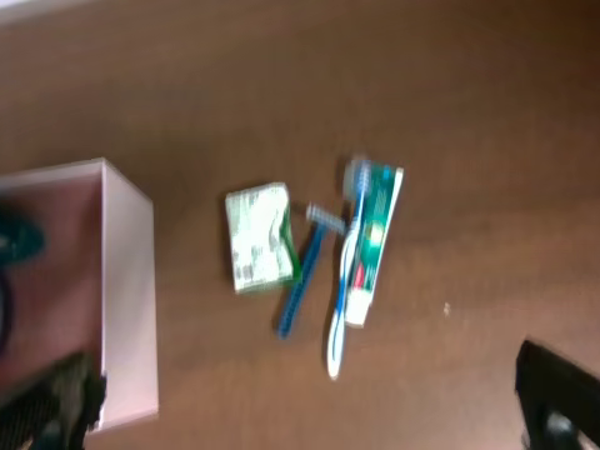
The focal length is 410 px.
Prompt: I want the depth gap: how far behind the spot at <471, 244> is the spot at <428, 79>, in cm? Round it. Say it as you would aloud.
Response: Six centimetres.

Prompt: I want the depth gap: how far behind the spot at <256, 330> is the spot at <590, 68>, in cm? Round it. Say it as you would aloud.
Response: Six centimetres.

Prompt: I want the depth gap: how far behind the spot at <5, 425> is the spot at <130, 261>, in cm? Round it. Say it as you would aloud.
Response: Twenty-six centimetres.

